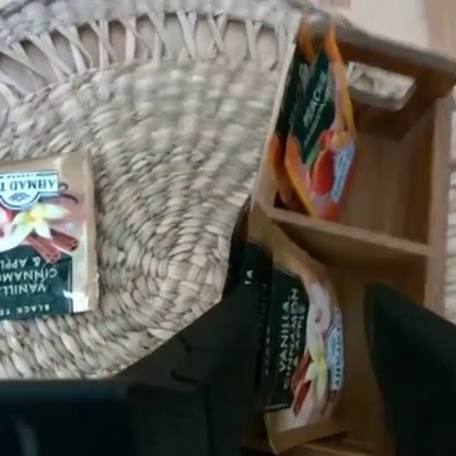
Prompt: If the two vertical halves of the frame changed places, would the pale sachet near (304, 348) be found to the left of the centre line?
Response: Yes

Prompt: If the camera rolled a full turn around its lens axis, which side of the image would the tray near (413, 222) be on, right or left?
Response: Right

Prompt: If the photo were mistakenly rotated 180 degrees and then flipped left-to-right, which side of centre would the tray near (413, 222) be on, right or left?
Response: Right

